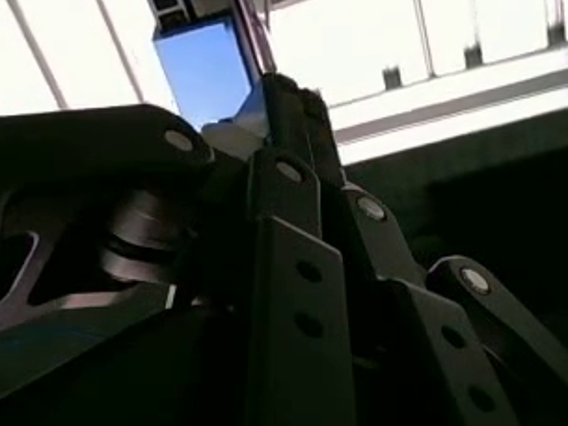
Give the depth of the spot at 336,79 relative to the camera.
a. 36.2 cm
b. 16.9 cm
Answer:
a
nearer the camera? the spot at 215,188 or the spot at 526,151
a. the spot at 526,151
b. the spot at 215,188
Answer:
b
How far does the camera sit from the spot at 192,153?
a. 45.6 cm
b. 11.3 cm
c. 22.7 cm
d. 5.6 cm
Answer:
b
